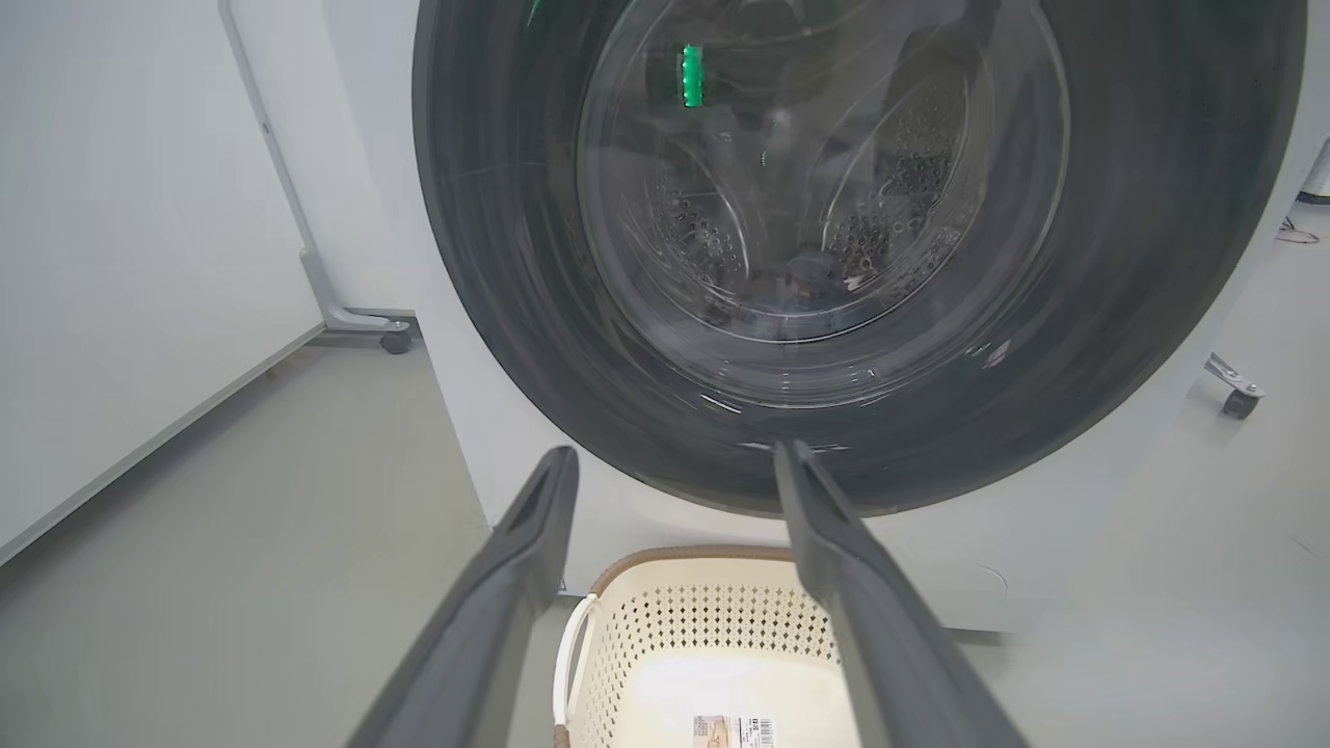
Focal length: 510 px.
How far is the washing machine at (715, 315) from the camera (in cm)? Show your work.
True span ~ 57.8 cm
Edges: (418, 315), (1223, 315)
Span in pixels = 1223 - 418 = 805 px
Depth = focal length * true span / span in pixels = 510 * 57.8 / 805 = 36.6 cm
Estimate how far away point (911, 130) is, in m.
0.321
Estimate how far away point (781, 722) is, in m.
0.486
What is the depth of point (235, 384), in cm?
85.2
